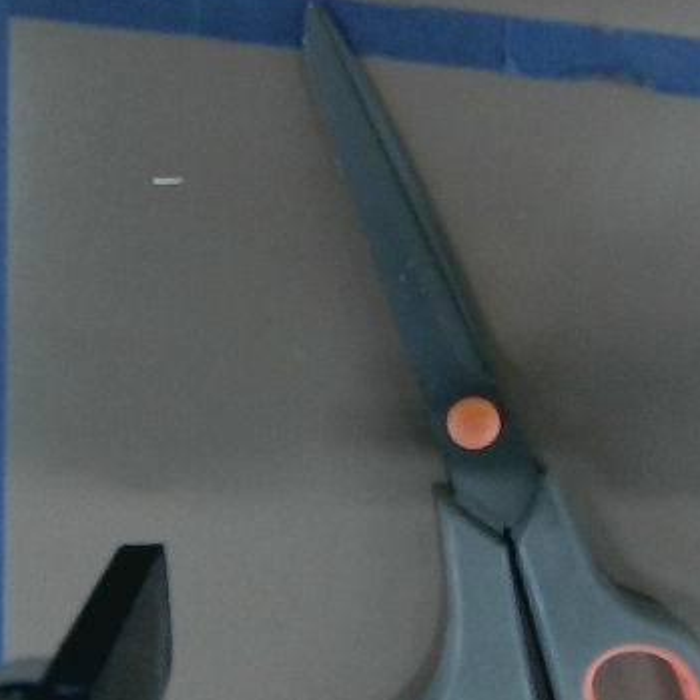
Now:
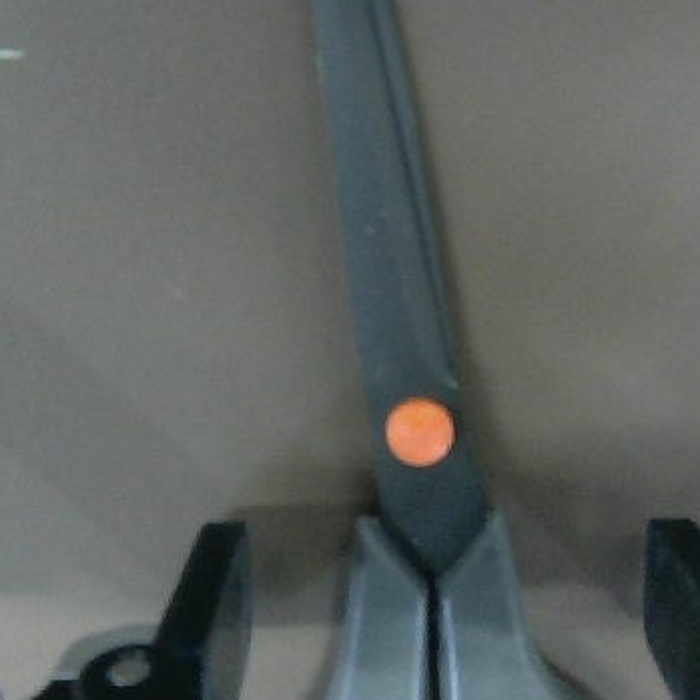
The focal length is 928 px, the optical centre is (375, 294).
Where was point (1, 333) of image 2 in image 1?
[162, 393]
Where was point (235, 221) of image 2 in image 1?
[344, 300]
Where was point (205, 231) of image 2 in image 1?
[321, 309]
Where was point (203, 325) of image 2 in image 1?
[320, 381]
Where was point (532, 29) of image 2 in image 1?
[570, 146]
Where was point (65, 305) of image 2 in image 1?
[212, 369]
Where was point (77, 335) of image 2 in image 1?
[222, 392]
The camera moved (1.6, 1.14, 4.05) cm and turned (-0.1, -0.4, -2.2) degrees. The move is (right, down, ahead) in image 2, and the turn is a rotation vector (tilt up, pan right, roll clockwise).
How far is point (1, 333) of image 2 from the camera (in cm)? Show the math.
Same point in image 1: (162, 393)
Lens distortion: small
With the camera's turn undone = (162, 393) rotated by (0.1, 0.4, 2.2) degrees = (165, 383)
Parallax in x = 165 - 1 = 164 px
Pixels from centre = 165 - 375 = -210 px
Depth = (focal length * move right - pixels from centre * move ahead) / parallax = (928 * 1.6 - (-210) * 4.05) / 164 = (1484.8 - (-850.5)) / 164 = 2335.3 / 164 = 14.2 cm
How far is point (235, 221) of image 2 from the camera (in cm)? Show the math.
Same point in image 1: (344, 300)
Lens distortion: small
With the camera's turn undone = (344, 300) rotated by (0.1, 0.4, 2.2) degrees = (350, 297)
Parallax in x = 350 - 235 = 115 px
Pixels from centre = 350 - 375 = -25 px
Depth = (focal length * move right - pixels from centre * move ahead) / parallax = (928 * 1.6 - (-25) * 4.05) / 115 = (1484.8 - (-101.25)) / 115 = 1586.05 / 115 = 13.8 cm
